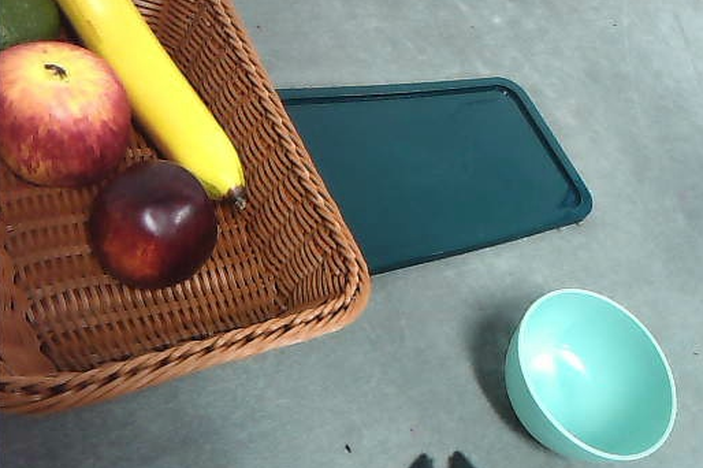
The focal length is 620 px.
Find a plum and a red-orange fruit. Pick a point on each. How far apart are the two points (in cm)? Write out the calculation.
Plum: pixel (152, 221), depth ≈ 30.9 cm
Red-orange fruit: pixel (62, 112), depth ≈ 31.1 cm
Difference in the image plane ≈ 7.1 cm
Depth difference = 31.1 - 30.9 = 0.2 cm
Distance = √(difference in the image plane² + depth difference²) = √(7.1² + 0.2²) = 7.1 cm
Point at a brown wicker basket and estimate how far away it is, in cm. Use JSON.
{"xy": [289, 255], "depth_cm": 38.0}
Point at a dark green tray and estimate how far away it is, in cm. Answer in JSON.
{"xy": [426, 163], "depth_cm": 50.2}
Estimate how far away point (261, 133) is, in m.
0.39
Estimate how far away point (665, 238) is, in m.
0.59
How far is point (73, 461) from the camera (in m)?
0.31
